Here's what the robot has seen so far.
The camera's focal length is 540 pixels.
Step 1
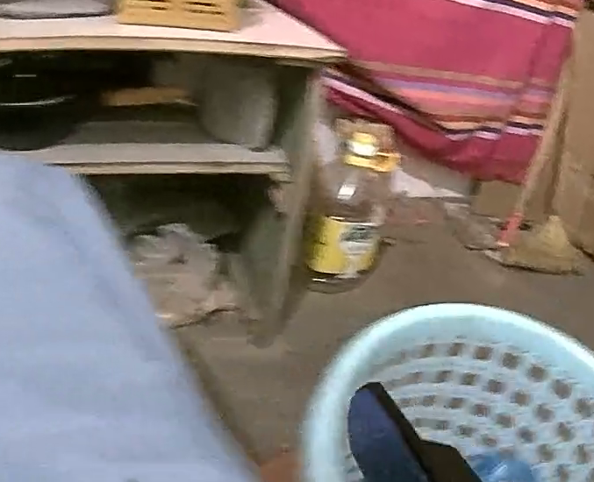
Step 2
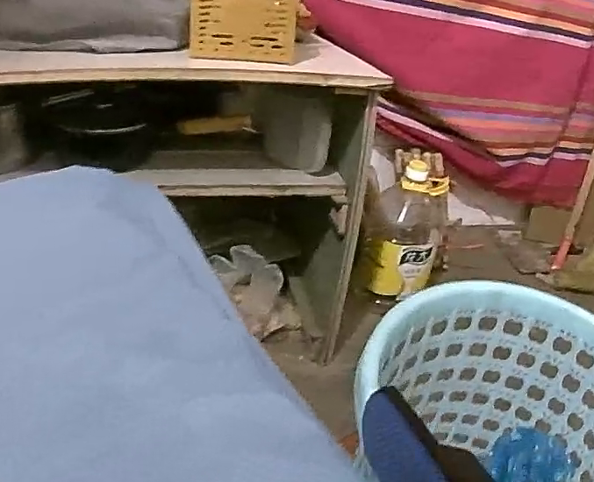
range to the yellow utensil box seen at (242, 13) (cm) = 71.3
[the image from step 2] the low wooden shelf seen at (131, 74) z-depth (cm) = 66.5
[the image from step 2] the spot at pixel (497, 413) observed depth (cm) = 43.0
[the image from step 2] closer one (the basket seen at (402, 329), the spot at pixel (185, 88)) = basket seen at (402, 329)
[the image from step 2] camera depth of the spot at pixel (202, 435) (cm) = 26.2
